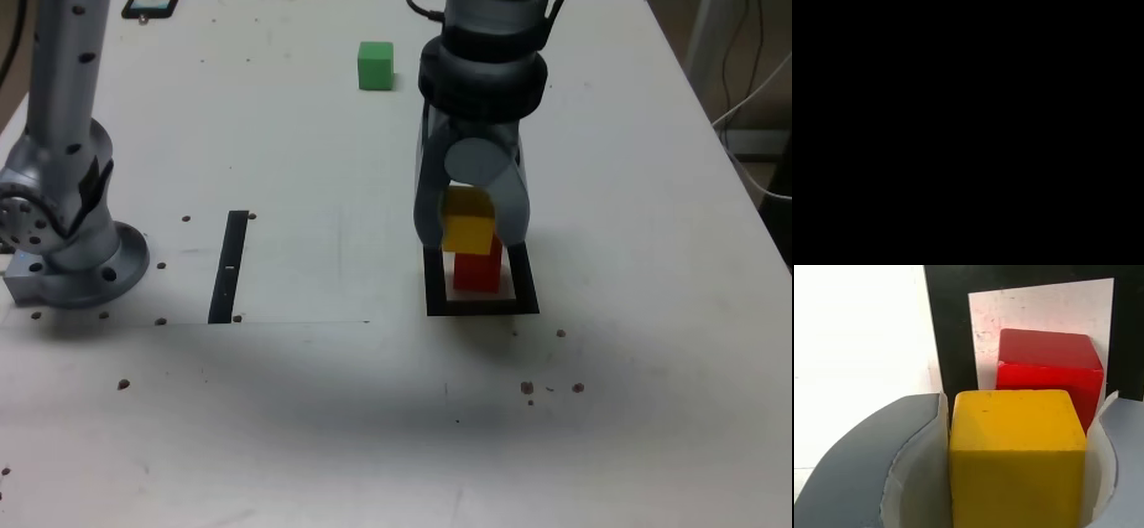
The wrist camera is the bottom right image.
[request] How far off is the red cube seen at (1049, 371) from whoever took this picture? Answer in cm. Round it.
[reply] 15
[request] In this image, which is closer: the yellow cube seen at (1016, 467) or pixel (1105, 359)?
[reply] yellow cube seen at (1016, 467)
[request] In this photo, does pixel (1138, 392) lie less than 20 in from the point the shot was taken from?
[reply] Yes
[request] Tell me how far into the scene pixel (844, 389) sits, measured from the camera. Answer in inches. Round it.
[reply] 8
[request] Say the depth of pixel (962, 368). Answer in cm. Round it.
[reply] 20
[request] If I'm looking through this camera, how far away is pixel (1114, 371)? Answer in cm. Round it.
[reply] 20
